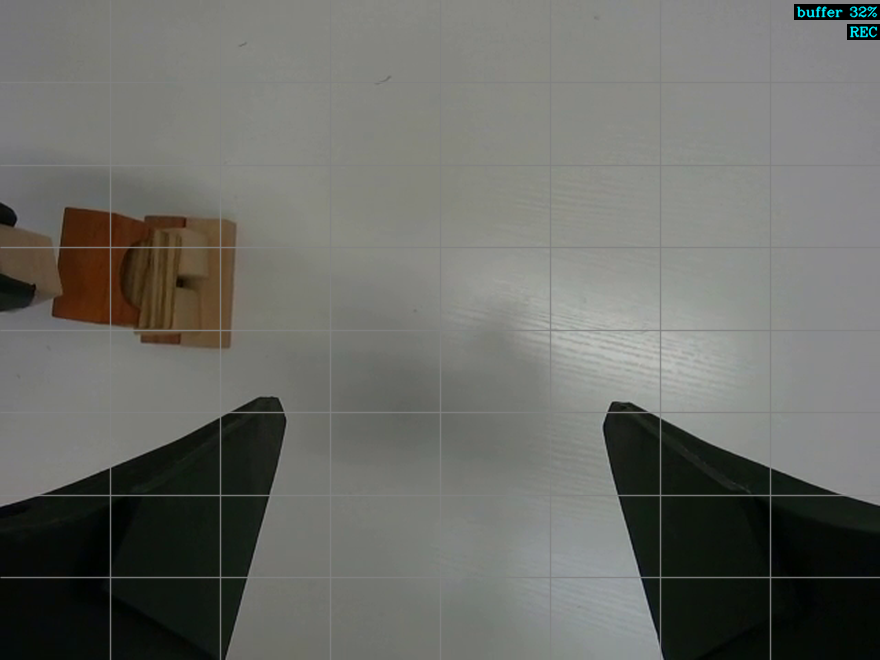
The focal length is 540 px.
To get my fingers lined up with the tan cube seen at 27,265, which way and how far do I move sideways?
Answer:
Left by 181 millimeters.
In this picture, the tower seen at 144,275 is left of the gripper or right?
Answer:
Left.
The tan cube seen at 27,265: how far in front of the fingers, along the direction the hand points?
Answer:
98 millimeters.
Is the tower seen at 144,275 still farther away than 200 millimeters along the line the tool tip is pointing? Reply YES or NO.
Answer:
NO.
